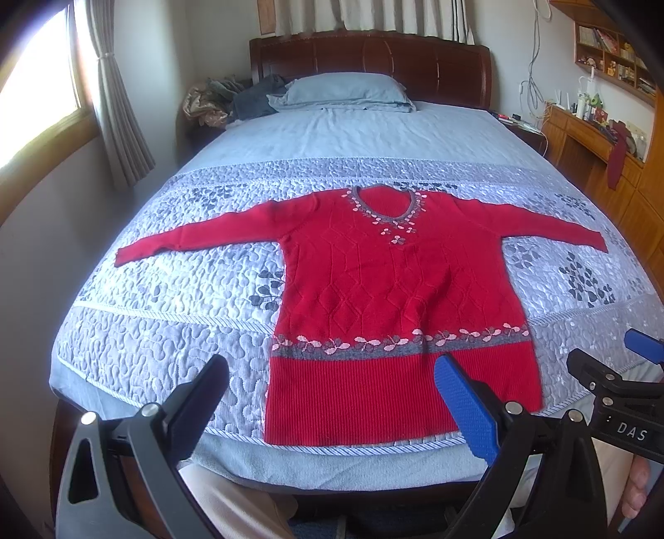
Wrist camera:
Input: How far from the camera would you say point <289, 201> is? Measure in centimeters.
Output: Around 58.1 centimeters.
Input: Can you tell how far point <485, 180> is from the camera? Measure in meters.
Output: Around 0.635 meters.
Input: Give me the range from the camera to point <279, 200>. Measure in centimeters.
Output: Around 59.0 centimeters.
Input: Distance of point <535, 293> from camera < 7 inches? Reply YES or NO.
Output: NO.
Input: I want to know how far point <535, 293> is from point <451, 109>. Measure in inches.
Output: Around 57.7 inches.
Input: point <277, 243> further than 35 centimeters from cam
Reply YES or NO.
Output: YES.
